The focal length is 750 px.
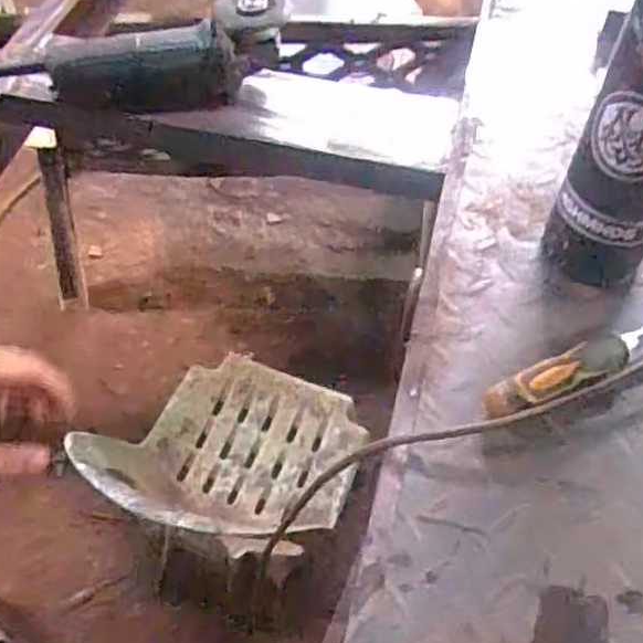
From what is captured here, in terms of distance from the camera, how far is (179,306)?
1908 mm

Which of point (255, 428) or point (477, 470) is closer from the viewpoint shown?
point (477, 470)

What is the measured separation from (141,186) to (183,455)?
0.947 m

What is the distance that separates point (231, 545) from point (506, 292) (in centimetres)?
93.0

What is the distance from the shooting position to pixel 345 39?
1256mm

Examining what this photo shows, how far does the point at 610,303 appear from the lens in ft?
1.879

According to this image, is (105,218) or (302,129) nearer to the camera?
(302,129)

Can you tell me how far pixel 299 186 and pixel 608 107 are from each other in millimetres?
1662

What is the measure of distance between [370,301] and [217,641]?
888mm

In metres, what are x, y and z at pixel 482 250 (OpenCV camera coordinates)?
(0.128, -0.057, 0.600)

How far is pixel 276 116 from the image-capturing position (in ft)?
2.693

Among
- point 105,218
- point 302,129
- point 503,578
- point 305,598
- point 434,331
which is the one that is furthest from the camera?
point 105,218

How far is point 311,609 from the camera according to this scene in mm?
1448

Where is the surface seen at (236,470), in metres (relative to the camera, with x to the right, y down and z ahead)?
(-0.163, 0.287, 1.460)

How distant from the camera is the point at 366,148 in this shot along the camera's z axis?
2.585ft

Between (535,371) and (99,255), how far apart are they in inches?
65.66

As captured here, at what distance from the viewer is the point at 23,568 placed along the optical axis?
1.521 metres

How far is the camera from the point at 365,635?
1.392ft

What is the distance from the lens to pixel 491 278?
58.2 cm

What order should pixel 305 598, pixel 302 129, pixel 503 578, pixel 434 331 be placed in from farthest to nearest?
pixel 305 598 > pixel 302 129 > pixel 434 331 > pixel 503 578

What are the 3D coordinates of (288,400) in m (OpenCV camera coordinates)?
(-0.066, 0.160, 1.533)

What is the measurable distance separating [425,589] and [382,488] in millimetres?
67

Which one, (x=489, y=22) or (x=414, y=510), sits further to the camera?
(x=489, y=22)
